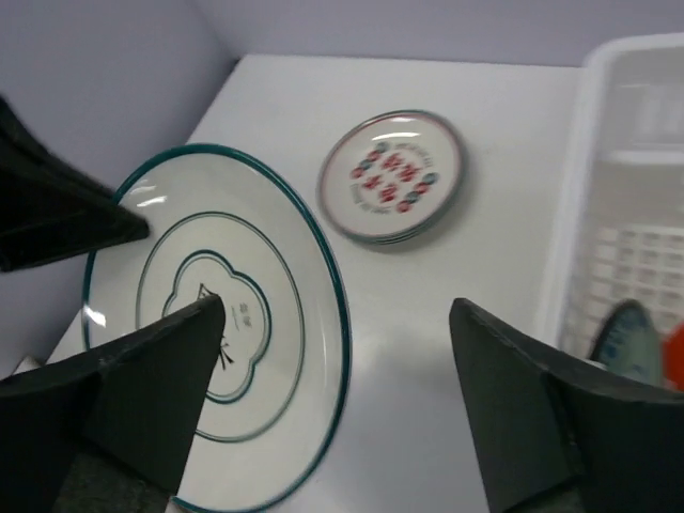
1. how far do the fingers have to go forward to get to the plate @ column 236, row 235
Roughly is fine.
8 centimeters
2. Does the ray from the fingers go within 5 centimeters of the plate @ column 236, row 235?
No
